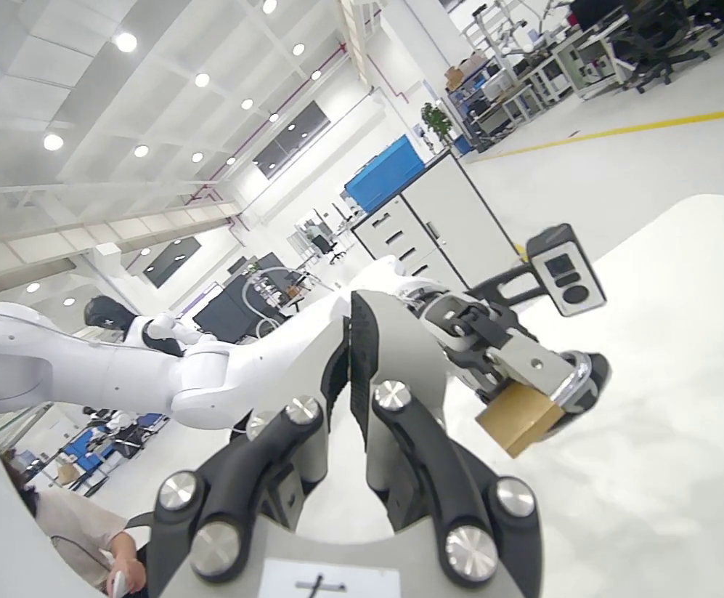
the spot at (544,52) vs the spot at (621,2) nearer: spot at (621,2)
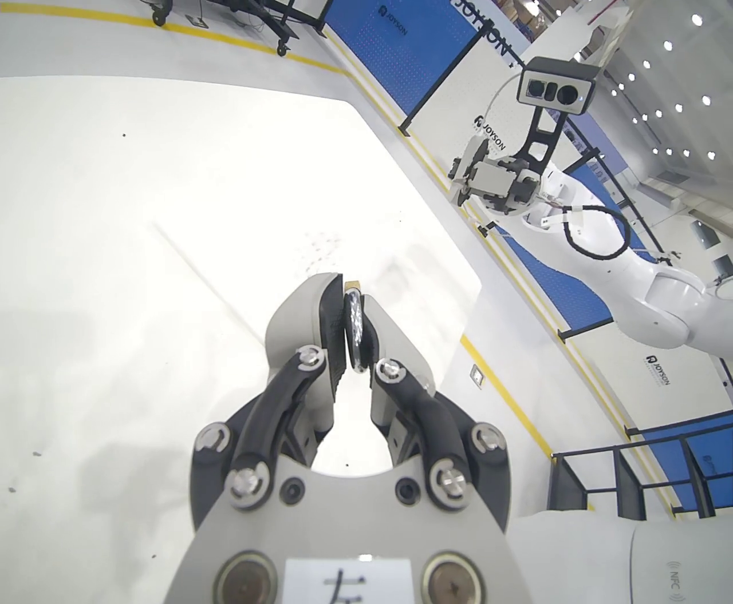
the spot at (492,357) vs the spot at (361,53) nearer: spot at (492,357)
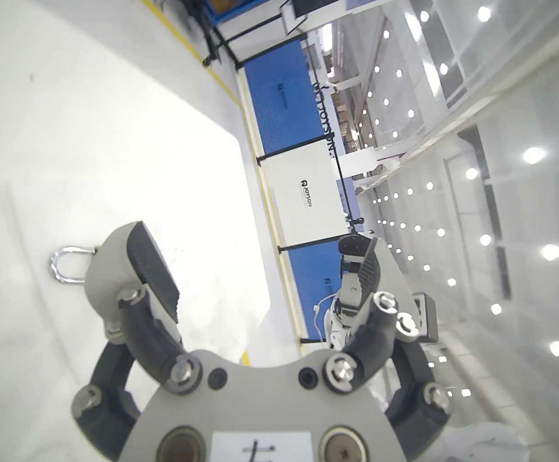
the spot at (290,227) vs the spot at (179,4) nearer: spot at (179,4)
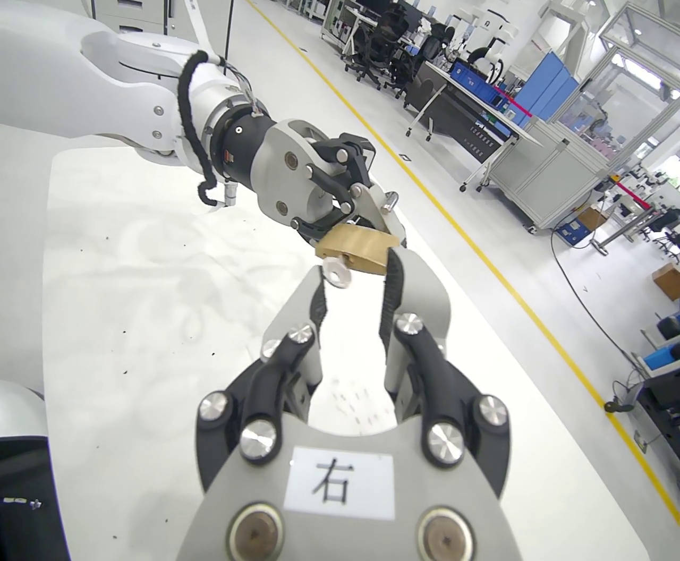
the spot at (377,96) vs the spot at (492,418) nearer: spot at (492,418)
